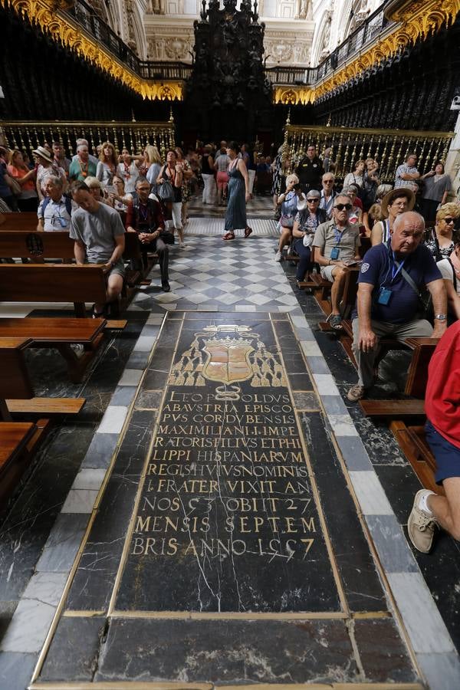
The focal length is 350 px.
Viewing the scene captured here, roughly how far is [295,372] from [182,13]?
116 feet

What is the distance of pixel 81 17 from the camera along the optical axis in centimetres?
1298

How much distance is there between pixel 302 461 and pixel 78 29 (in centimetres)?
1657

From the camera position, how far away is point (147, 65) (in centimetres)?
2342

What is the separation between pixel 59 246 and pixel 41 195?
3.17 meters

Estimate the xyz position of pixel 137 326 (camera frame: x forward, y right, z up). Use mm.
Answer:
(4105, -1088, 221)

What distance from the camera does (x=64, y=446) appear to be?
97.7 inches

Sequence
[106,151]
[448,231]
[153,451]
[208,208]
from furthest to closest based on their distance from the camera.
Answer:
1. [208,208]
2. [106,151]
3. [448,231]
4. [153,451]

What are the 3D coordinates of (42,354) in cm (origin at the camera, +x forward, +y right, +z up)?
(351, -188, -10)

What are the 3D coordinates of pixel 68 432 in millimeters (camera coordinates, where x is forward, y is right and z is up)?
(2605, -1206, -650)

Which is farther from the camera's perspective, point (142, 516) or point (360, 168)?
point (360, 168)

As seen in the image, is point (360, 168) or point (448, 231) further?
point (360, 168)

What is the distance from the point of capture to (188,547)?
6.09 feet

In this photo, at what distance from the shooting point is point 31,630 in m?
1.52

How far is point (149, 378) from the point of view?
320cm

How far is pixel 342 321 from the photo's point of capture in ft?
12.1

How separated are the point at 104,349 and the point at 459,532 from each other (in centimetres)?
321

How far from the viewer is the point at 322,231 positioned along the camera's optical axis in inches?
166

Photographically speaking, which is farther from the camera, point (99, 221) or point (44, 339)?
point (99, 221)

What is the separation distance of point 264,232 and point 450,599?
794cm

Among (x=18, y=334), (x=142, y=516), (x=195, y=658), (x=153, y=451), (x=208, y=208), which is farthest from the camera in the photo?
(x=208, y=208)

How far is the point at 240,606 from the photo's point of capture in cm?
161

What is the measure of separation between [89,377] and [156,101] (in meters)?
22.6
